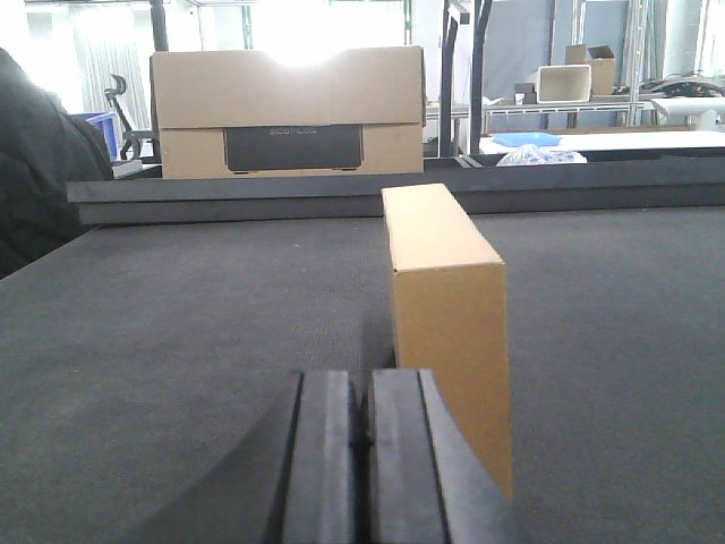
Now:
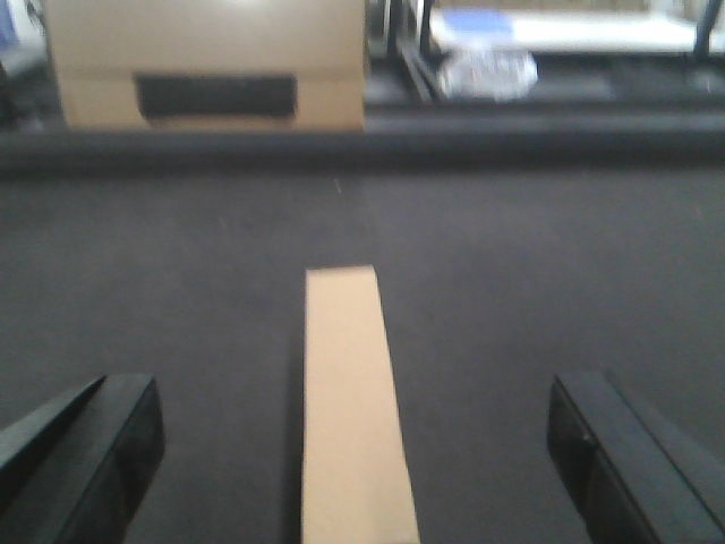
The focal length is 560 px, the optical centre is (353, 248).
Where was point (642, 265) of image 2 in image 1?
[715, 262]
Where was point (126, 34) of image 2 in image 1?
[219, 98]
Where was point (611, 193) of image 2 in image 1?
[674, 221]
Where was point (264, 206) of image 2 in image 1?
[333, 231]
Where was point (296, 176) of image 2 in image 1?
[361, 214]
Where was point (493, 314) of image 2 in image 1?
[563, 291]
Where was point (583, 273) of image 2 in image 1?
[654, 267]
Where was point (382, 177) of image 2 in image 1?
hidden
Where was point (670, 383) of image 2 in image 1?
out of view
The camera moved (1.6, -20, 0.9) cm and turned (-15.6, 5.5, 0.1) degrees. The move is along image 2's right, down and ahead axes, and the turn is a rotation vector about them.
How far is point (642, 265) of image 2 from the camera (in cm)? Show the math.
Same point in image 1: (715, 262)
Lens distortion: small
With the camera's turn undone = (715, 262) rotated by (15.6, -5.5, -0.1) degrees = (652, 110)
Shift in y = 110 - 265 = -155 px
Pixels from centre = 110 - 248 = -138 px
Depth = (focal length × move down - pixels from centre × move ahead) / shift = (560 × (-20) - (-138) × 0.9) / (-155) = (-11200 - (-124.2)) / (-155) = -11075.8 / (-155) = 71.5 cm
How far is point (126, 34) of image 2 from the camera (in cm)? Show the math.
Same point in image 1: (219, 98)
Lens distortion: small
With the camera's turn undone = (219, 98) rotated by (15.6, -5.5, -0.1) degrees = (139, -91)
Shift in y = -91 - 34 = -125 px
Pixels from centre = -91 - 248 = -339 px
Depth = (focal length × move down - pixels from centre × move ahead) / shift = (560 × (-20) - (-339) × 0.9) / (-125) = (-11200 - (-305.1)) / (-125) = -10894.9 / (-125) = 87.2 cm
